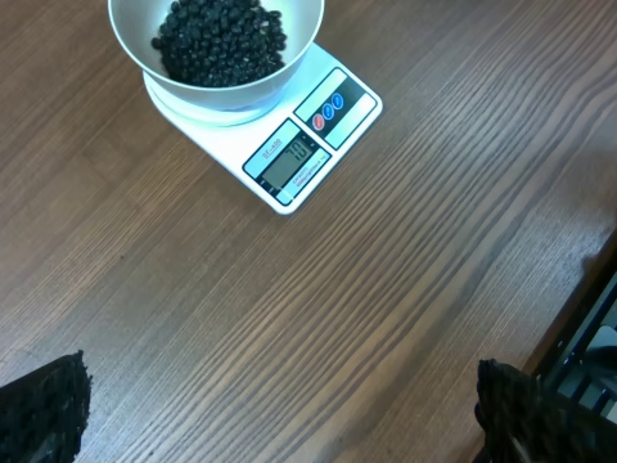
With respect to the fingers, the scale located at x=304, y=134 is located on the right.
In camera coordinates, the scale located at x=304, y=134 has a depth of 38.7 cm.
